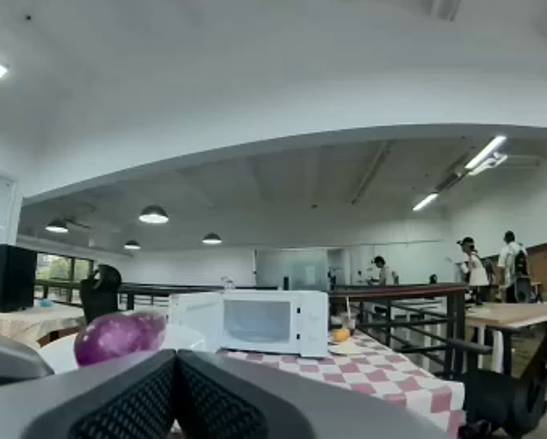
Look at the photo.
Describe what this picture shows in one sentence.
A gripper is close to a shiny purple object near a white microwave with its door open on a red-and-white checkered tablecloth, in a large room with people in the background.
Distance of the microwave at (254, 318) from the lens? In m, please.
~0.99 metres
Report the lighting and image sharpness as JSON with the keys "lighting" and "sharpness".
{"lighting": "indoor, with ceiling lights on", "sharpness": "somewhat soft"}
Length of the straight line joining the microwave at (254, 318) and the surface at (110, 165)? In m, please.
~2.19 metres
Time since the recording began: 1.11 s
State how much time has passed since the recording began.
1.11 s
Which lies at the greater depth: the surface at (363, 260) or the surface at (350, 141)?
The surface at (363, 260)
The surface at (202, 42) to the surface at (363, 260), how far? In m, please.
~5.47 metres
